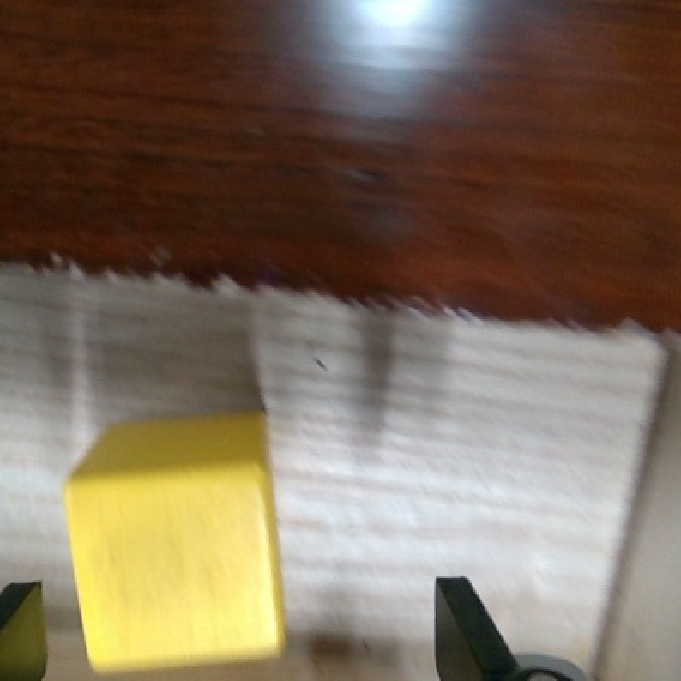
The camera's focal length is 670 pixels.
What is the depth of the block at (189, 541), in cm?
15.3
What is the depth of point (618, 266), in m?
0.110
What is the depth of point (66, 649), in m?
0.204
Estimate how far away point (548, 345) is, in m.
0.200
